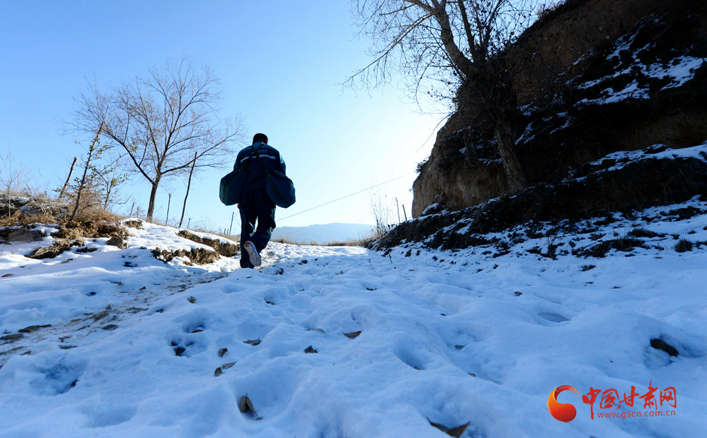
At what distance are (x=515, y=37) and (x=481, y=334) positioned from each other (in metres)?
6.68

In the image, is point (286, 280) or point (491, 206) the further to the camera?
point (491, 206)

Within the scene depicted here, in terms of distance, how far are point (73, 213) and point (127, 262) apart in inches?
77.9

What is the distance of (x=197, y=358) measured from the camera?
4.97ft

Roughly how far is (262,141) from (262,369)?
402cm

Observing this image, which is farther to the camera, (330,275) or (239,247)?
(239,247)

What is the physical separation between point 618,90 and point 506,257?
14.2ft

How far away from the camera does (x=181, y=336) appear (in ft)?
5.61

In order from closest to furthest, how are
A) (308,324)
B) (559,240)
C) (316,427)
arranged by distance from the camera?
(316,427) < (308,324) < (559,240)

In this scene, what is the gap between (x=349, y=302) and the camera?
217 cm

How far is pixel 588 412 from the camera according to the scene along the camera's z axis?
40.6 inches

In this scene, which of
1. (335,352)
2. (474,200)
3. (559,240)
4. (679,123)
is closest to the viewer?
(335,352)

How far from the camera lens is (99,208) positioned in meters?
5.05

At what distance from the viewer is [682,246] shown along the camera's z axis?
2.78 m

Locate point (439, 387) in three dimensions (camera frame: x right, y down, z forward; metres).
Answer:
(0.34, 0.67, 1.12)

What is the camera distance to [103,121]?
17.6 feet

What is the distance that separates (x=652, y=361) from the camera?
134 cm

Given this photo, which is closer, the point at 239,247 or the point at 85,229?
the point at 85,229

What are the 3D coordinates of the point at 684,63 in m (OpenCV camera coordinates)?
(5.60, -2.62, 4.75)

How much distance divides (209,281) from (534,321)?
3.43 m

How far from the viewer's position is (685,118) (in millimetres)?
4547

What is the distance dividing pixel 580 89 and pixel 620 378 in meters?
6.69

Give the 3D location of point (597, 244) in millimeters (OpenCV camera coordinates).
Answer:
(2919, 310, 3359)
